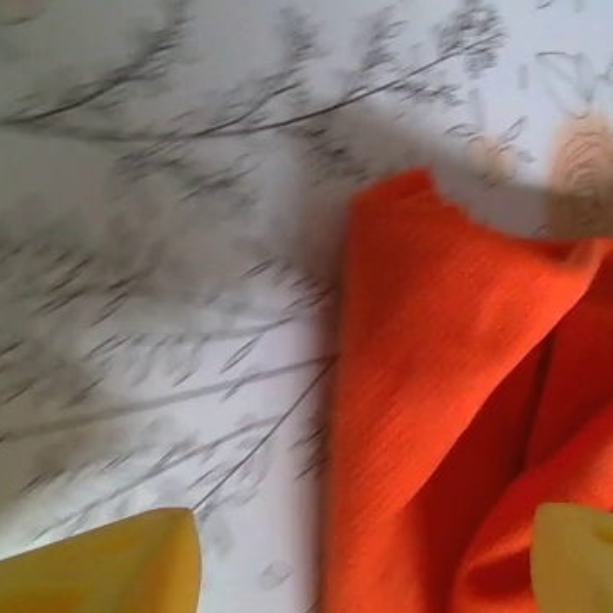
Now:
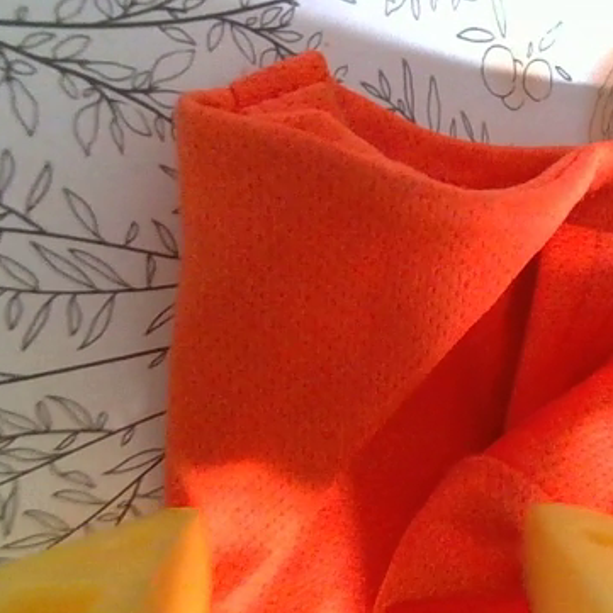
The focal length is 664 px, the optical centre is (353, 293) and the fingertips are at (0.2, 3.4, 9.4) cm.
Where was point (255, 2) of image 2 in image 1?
[306, 113]
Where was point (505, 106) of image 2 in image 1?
[483, 184]
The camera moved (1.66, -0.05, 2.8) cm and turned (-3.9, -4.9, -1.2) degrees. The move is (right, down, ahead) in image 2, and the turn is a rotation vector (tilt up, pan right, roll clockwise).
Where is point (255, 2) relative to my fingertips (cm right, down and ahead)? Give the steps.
Match in image 1: (306, 113)
Lens distortion: small
With the camera's turn undone = (306, 113) rotated by (3.9, 4.9, 1.2) degrees = (367, 64)
Parallax in x = 367 − 255 = 112 px
Pixels from centre = 367 − 353 = 14 px
Depth = (focal length × move right − pixels from centre × move ahead) / parallax = (664 × 1.66 − 14 × 2.8) / 112 = (1102.24 − 39.2) / 112 = 1063.04 / 112 = 9.5 cm
Right of the camera = (x − centre x) × depth / focal length = (255 − 353) × 9.5 / 664 = -1.4 cm
Down from the camera = (y − centre y) × depth / focal length = (2 − 293) × 9.5 / 664 = -4.2 cm
Offset = (right, down, depth) − fingertips = (-1.4, -4.2, 9.5) − (0.2, 3.4, 9.4) = (-1.6, -7.6, 0.1) cm
Between the fingers? no
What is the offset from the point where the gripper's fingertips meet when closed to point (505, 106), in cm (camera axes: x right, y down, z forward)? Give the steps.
Match in image 1: (483, 184)
Lens distortion: small
With the camera's turn undone = (483, 184) rotated by (3.9, 4.9, 1.2) degrees = (548, 138)
Parallax in x = 548 − 505 = 43 px
Pixels from centre = 548 − 353 = 195 px
Depth = (focal length × move right − pixels from centre × move ahead) / parallax = (664 × 1.66 − 195 × 2.8) / 43 = (1102.24 − 546) / 43 = 556.24 / 43 = 12.9 cm
Right of the camera = (x − centre x) × depth / focal length = (505 − 353) × 12.9 / 664 = 3.0 cm
Down from the camera = (y − centre y) × depth / focal length = (106 − 293) × 12.9 / 664 = -3.6 cm
Offset = (right, down, depth) − fingertips = (3.0, -3.6, 12.9) − (0.2, 3.4, 9.4) = (2.8, -7.0, 3.5) cm
Between the fingers? no
